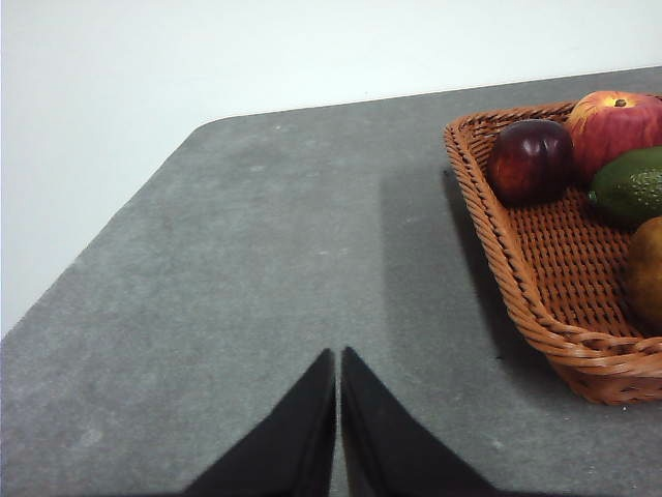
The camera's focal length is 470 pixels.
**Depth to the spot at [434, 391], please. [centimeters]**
24.8

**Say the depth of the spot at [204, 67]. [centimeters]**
68.6

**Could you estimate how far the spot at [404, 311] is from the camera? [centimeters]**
30.3

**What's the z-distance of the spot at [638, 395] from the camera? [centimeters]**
21.6

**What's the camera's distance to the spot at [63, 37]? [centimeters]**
67.8

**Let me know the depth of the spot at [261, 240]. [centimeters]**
40.0

